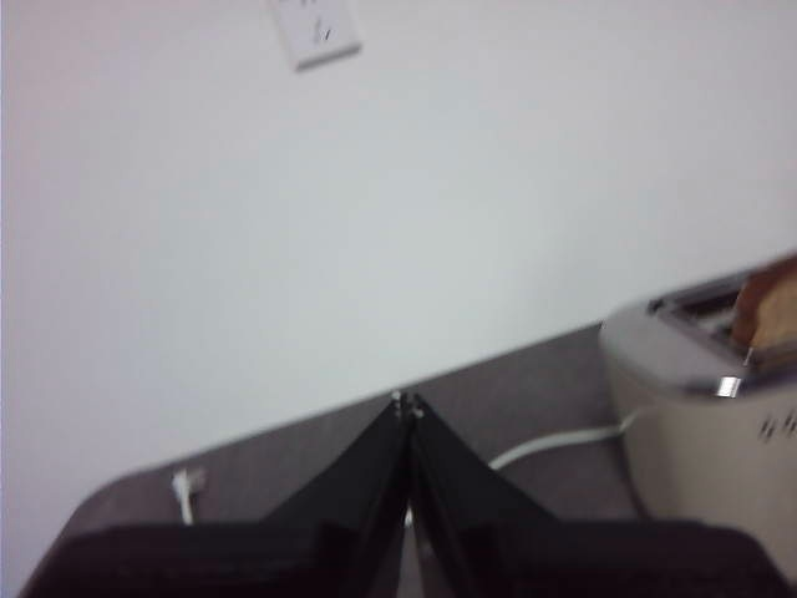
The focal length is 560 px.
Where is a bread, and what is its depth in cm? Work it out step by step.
Position in the image: (765, 323)
Edges: (763, 269), (763, 346)
Size in pixels = 346 - 269 = 77 px
Physical size ~ 4.7 cm
Distance = focal length * physical size / size in pixels = 560 * 4.7 / 77 = 34.2 cm
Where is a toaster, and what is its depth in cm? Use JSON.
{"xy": [704, 401], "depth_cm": 33.1}
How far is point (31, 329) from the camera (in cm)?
76.2
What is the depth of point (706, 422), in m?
0.33
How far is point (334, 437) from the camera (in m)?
0.75
